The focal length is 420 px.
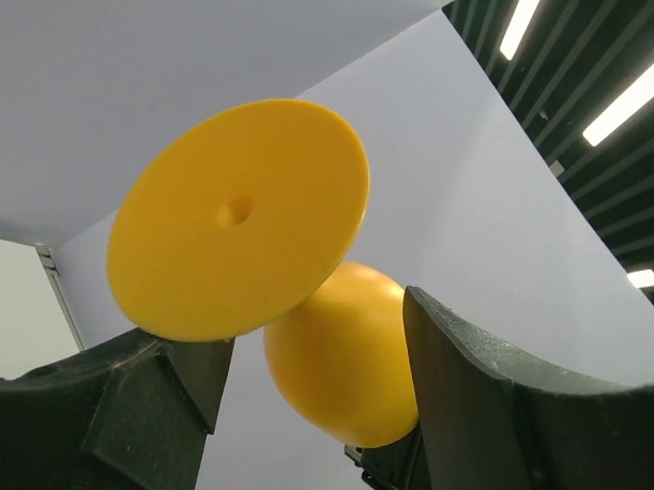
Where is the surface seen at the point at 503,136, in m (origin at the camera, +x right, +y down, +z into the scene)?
(0.348, -0.214, 0.819)

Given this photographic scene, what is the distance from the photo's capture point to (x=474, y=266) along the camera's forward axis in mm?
782

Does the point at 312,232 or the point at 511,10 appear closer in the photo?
the point at 312,232

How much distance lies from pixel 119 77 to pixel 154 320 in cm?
62.9

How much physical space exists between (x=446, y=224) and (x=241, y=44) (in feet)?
1.58

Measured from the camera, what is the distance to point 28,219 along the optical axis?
75.4 cm

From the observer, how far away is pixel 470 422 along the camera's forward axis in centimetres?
7.4

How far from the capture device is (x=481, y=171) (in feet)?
2.66

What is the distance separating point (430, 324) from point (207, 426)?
0.07m

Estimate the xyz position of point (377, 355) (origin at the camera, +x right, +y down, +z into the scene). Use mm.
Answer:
(20, 43, 164)

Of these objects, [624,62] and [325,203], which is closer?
[325,203]

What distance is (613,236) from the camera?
270.3cm

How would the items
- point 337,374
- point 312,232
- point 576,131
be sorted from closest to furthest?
point 312,232 → point 337,374 → point 576,131

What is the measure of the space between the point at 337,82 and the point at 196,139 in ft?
2.67

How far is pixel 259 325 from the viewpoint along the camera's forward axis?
82 mm

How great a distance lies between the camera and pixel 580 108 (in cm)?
240.0

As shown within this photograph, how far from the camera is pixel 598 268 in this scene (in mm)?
762

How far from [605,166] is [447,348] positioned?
2895 millimetres

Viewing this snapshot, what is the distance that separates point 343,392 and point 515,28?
2.96 metres

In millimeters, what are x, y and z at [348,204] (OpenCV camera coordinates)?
(5, -8, 89)

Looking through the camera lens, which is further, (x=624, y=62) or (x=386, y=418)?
(x=624, y=62)

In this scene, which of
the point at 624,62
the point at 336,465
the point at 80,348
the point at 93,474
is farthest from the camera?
the point at 624,62

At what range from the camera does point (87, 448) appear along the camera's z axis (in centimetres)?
6.2
